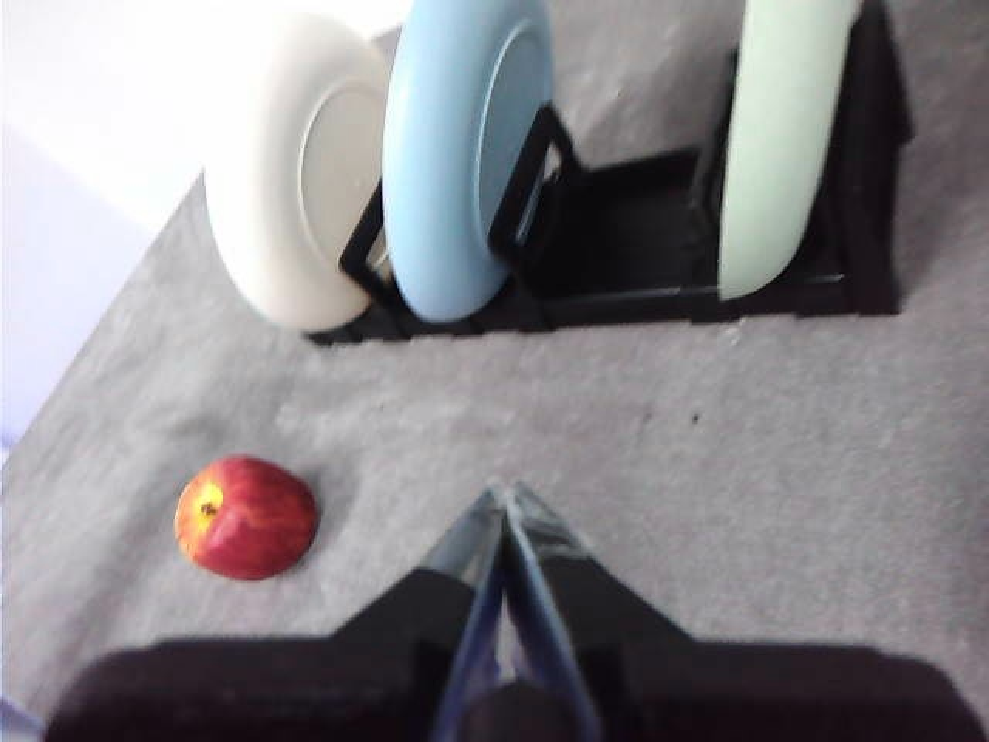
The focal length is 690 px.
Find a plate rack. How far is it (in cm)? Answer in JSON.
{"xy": [649, 232], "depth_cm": 40.7}
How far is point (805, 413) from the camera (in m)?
0.301
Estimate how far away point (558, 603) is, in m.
0.087
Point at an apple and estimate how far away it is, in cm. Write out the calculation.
Pixel: (246, 517)
Endpoints: (179, 497), (312, 541)
Size in pixels = sqrt((312 - 179)**2 + (541 - 497)**2) = 140 px
Actual size ~ 8.1 cm
Depth = focal length * actual size / size in pixels = 690 * 8.1 / 140 = 39.9 cm
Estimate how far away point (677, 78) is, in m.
0.482
